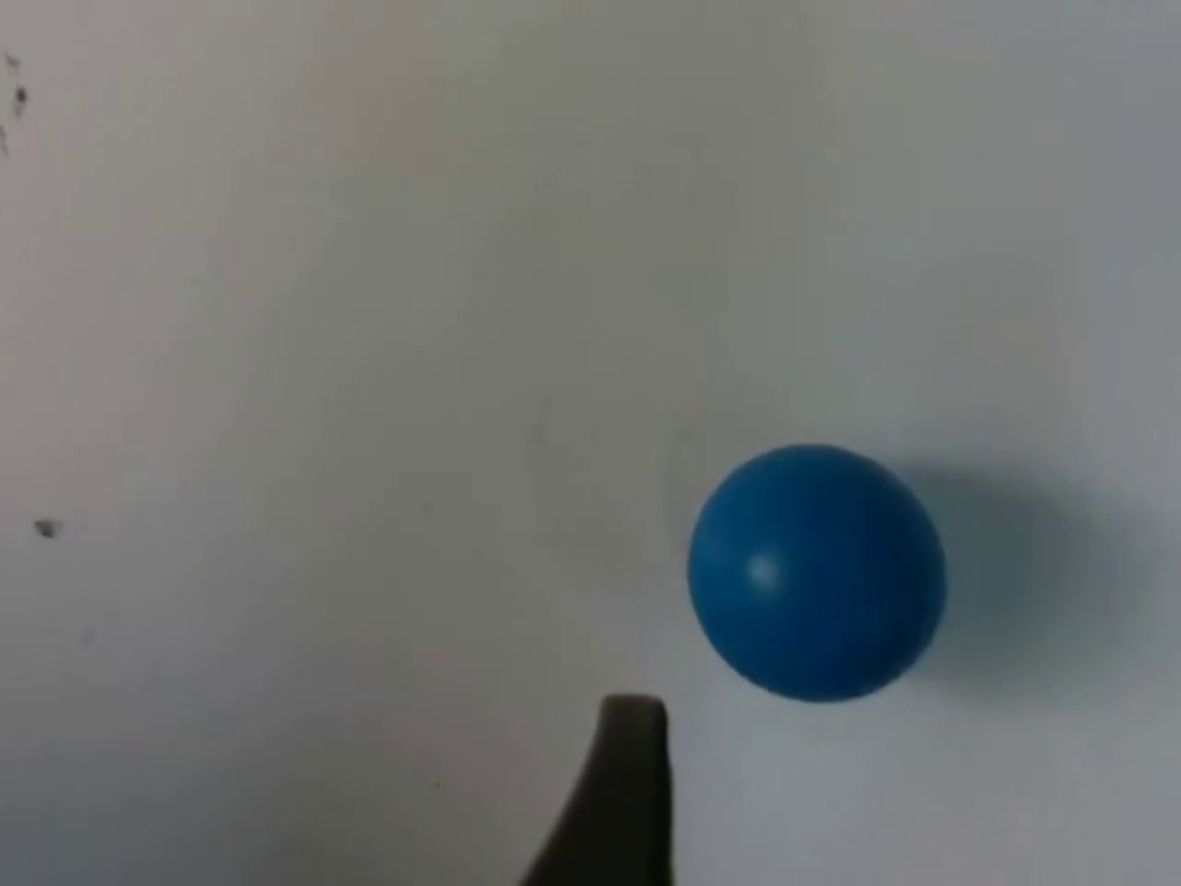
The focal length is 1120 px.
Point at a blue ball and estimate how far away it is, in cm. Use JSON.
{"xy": [818, 591], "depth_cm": 17.4}
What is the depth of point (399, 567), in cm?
21.9
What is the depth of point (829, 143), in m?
0.213
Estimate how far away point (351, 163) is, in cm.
21.3
